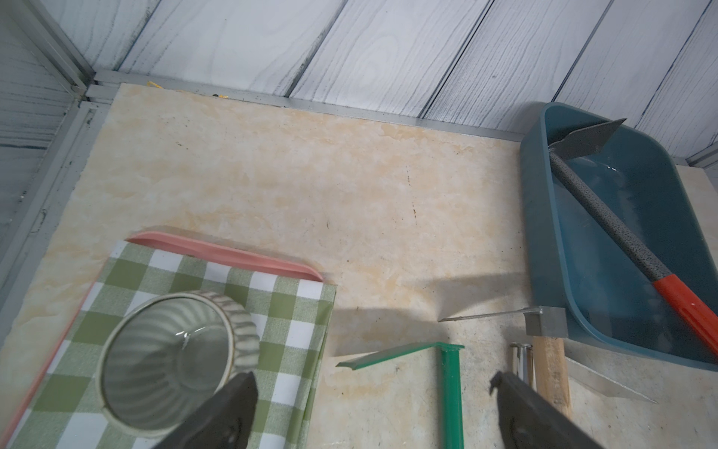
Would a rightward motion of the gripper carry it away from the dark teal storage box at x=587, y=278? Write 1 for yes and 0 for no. 0
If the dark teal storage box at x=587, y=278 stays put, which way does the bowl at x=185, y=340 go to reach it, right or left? right
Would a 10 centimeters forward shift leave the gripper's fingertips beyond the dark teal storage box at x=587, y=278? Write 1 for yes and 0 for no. 0
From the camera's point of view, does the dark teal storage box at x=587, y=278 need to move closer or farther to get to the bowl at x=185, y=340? closer
